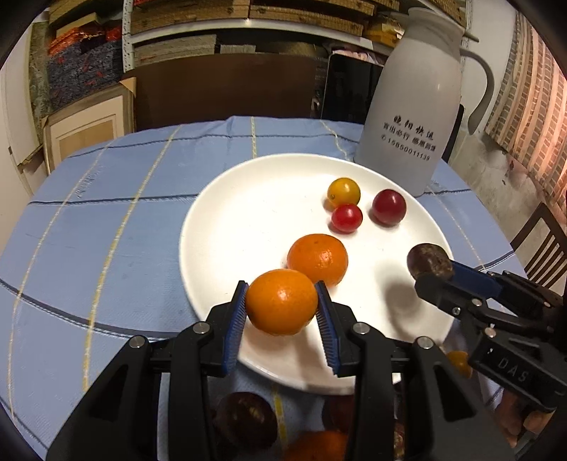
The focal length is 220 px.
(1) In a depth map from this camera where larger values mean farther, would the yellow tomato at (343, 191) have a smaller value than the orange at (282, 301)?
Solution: no
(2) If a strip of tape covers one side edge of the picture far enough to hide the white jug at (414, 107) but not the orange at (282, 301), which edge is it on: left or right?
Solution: right
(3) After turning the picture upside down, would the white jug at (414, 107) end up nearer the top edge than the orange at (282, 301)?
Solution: no
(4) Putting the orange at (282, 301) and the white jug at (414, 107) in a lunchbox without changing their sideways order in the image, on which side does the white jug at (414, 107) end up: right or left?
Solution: right
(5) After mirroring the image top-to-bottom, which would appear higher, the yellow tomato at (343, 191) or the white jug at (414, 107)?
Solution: the yellow tomato
